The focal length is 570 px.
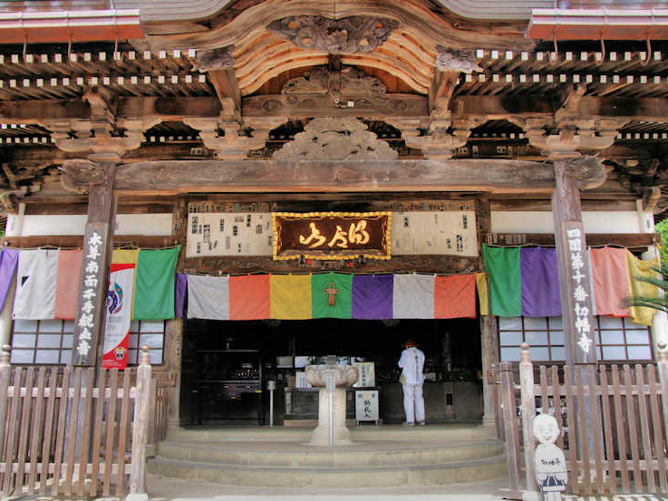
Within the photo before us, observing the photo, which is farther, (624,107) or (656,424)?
(624,107)

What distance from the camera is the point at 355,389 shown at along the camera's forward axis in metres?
12.4

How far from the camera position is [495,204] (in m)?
10.8

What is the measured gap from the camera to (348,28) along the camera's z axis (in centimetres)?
704

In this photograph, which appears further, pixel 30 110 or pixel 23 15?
pixel 30 110

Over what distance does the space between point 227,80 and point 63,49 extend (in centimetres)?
200

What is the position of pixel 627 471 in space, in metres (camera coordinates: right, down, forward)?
(3.08, 2.32, 6.04)

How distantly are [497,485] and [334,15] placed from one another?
6.03 m

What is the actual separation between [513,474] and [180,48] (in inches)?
244

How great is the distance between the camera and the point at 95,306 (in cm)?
723

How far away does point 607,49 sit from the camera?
7110mm

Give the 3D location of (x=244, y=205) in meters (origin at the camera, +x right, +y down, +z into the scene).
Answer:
(-1.69, -0.86, 10.71)

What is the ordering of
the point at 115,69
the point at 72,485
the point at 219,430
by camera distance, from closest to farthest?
the point at 72,485 → the point at 115,69 → the point at 219,430

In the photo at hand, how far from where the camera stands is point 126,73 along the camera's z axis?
732 centimetres

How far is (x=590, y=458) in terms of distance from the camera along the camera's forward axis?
6.20 meters

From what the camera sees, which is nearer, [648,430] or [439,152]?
[648,430]

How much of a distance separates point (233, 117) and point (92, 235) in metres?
2.47

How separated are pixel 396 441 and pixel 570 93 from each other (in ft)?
18.6

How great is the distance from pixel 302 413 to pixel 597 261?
6828 millimetres

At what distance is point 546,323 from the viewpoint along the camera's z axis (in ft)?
33.9

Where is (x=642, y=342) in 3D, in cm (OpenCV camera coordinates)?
(549, 165, 1026)

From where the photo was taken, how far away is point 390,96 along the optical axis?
27.0ft

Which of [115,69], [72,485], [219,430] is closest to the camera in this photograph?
[72,485]
